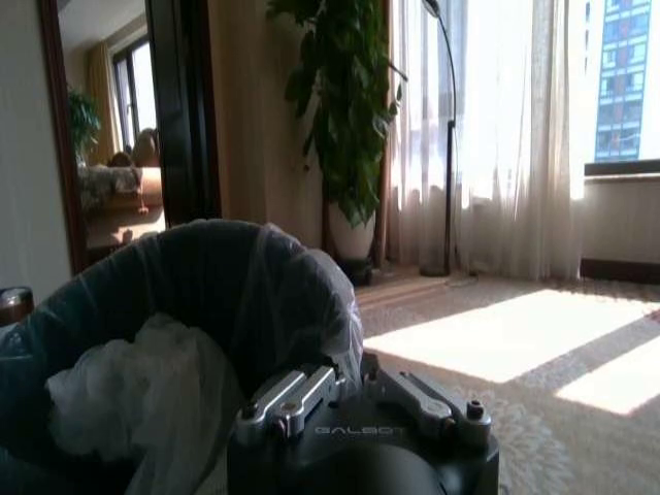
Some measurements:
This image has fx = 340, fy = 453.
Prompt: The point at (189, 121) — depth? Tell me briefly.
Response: The point at (189, 121) sits 2.37 m from the camera.

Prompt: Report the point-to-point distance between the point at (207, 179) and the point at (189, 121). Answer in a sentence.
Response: The distance separating the point at (207, 179) and the point at (189, 121) is roughly 0.34 m.

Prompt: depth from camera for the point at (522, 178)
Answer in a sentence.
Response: The range from the camera to the point at (522, 178) is 2.16 m.

